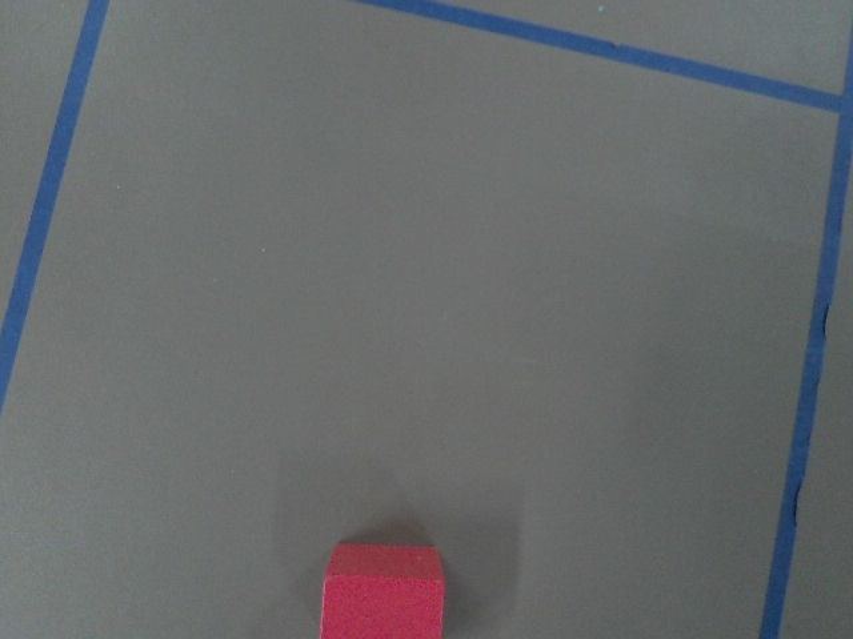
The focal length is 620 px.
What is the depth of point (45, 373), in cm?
30.7
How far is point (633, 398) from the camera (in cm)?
32.2
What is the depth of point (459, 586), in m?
0.311
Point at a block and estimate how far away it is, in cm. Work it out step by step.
Position in the image: (383, 591)
Edges: (324, 590), (443, 594)
Span in the image = √((443 - 324)² + (594 - 590)²) = 119 px
Actual span ≈ 4.9 cm
Depth = focal length × actual span / span in the image = 620 × 4.9 / 119 = 25.5 cm
